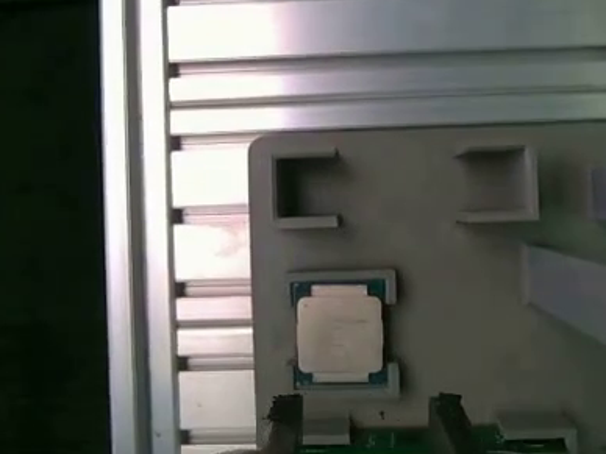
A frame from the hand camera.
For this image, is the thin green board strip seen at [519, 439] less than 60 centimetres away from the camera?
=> Yep
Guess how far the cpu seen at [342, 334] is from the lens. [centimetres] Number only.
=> 31.3
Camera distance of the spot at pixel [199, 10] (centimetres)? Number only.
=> 33.1
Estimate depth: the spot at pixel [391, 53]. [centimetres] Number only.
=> 32.6
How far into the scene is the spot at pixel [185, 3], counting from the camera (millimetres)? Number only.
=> 334
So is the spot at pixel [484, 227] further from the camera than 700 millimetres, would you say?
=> Nope
